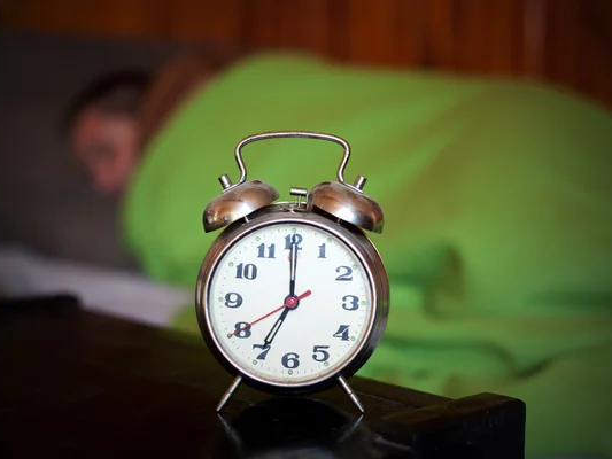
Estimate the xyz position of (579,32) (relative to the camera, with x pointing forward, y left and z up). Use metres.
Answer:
(1.79, -0.56, 0.40)

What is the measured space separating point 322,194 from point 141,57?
1.47 m

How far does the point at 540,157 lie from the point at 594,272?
0.23 m

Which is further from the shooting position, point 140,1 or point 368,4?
point 140,1

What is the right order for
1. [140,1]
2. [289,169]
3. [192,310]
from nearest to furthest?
[192,310] → [289,169] → [140,1]

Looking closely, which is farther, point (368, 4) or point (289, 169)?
point (368, 4)

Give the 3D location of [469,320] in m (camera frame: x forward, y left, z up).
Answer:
(1.06, -0.20, -0.11)

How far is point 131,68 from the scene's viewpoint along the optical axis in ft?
6.73

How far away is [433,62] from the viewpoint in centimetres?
201

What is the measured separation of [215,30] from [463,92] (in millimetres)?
1160

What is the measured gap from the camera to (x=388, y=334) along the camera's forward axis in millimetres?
1048

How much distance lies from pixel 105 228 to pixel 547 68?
3.26ft

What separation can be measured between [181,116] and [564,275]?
938 mm

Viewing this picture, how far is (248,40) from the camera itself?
2437 mm

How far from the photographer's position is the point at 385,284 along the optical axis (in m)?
0.74

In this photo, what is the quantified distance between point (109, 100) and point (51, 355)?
1.16 metres

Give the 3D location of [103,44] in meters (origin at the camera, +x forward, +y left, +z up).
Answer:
(2.13, 0.49, 0.45)

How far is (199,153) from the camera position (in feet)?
5.38

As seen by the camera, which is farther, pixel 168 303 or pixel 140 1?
pixel 140 1

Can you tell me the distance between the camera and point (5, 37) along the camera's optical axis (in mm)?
2141

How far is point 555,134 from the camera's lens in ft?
4.36

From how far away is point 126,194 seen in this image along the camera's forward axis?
5.94 feet

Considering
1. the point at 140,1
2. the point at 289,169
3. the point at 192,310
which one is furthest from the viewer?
the point at 140,1
